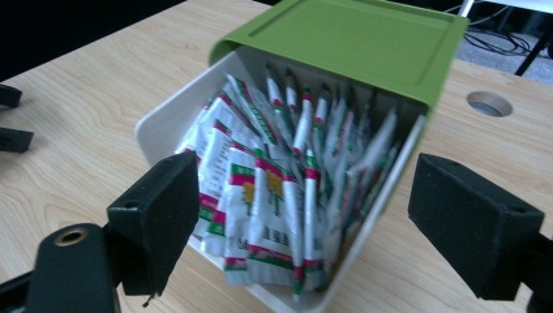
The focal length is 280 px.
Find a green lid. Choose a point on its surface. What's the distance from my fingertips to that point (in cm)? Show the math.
Where the fingertips would meet: pixel (298, 172), depth ≈ 11.2 cm
Green lid: pixel (382, 42), depth ≈ 19.5 cm
Forward = object depth - fingertip depth = 19.5 - 11.2 = 8.3 cm
Right of the fingertips ≈ 6.5 cm
Down from the fingertips ≈ -8.5 cm
Total distance = √(forward² + right² + down²) = √(8.3² + 6.5² + (-8.5)²) = 13.5 cm
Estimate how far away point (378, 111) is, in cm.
20.0
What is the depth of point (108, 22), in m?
0.72
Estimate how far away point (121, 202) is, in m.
0.07
